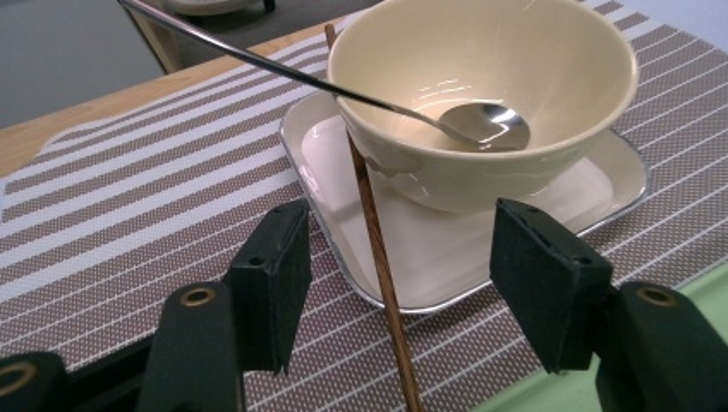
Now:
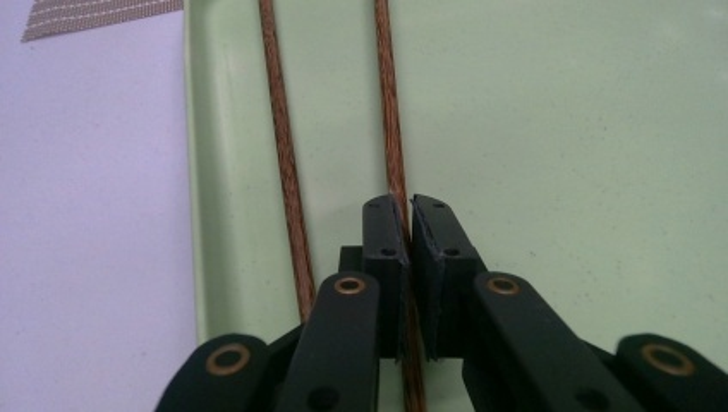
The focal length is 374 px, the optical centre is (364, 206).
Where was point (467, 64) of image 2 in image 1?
out of view
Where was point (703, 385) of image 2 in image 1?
on the gripper
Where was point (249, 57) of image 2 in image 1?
out of view
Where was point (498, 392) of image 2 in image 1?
on the gripper
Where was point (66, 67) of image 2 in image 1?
out of view
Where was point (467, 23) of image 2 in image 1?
out of view
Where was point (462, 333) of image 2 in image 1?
on the gripper
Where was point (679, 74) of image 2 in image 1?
out of view
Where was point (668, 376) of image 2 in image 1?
on the gripper
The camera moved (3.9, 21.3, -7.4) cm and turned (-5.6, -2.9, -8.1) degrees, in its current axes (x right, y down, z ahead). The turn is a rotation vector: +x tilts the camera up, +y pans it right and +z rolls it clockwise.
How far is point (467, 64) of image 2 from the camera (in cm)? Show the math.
In image 1: out of view, so can't triangulate
Depth ~ 15.9 cm
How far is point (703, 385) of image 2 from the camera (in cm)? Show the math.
In image 1: it moves with the camera, so can't triangulate
Depth ~ 5.0 cm
